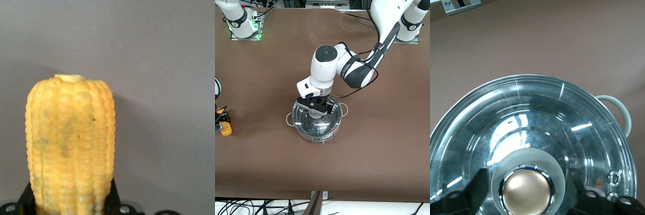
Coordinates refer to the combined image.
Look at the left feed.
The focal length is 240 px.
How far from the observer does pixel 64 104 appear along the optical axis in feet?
0.375

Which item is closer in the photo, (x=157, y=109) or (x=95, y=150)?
(x=95, y=150)

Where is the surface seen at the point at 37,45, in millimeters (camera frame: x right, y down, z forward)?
(-53, -48, 176)

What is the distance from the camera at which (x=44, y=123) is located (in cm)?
11.5

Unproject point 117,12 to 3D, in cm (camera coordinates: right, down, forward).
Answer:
(0.7, -6.9, 17.1)

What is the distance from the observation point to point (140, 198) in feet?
0.637

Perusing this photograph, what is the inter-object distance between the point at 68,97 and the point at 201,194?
141 mm

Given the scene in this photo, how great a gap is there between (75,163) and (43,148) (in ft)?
0.060

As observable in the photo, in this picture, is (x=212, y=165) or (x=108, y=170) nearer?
(x=108, y=170)

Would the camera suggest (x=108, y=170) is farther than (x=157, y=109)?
No

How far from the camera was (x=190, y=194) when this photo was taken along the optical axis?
7.59 inches

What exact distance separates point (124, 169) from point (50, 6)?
0.137m

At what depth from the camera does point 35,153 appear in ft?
0.395

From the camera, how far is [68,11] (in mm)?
171

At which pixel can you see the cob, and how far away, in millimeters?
(70, 164), 120 millimeters

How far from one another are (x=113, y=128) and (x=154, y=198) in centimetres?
9.6

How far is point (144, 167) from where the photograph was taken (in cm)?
18.9

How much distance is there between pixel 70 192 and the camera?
122 mm
